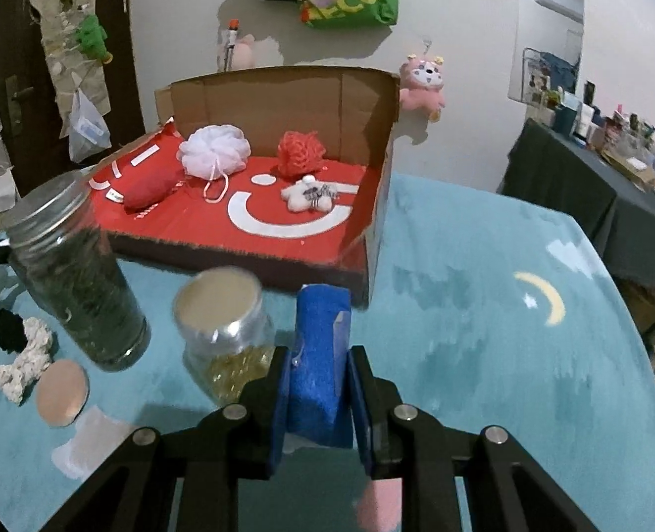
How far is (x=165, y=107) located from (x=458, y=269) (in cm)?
47.7

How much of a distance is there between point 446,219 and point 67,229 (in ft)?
1.101

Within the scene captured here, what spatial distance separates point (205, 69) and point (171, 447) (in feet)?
4.898

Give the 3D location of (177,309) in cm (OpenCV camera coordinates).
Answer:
(-6.2, 1.7, 11.4)

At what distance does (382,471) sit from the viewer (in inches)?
2.46

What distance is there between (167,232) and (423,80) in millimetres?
975

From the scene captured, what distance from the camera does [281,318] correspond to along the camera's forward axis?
0.209 metres

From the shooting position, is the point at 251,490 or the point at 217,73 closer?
the point at 251,490

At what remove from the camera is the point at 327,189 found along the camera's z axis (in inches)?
12.56

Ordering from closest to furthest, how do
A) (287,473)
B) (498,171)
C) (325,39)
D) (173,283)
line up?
1. (287,473)
2. (173,283)
3. (325,39)
4. (498,171)

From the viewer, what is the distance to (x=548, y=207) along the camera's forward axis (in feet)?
2.370

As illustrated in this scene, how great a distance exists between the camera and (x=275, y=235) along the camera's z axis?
0.278 meters

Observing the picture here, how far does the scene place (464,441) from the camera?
0.066 metres

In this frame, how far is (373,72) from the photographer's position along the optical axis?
0.318 meters

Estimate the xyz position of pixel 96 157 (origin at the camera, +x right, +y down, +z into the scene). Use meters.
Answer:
(-1.080, -0.529, 1.060)

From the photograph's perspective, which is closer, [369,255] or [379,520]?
[379,520]

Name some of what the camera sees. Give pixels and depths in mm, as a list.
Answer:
- blue sponge (320, 356): 112 mm

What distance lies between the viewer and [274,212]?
31.1cm
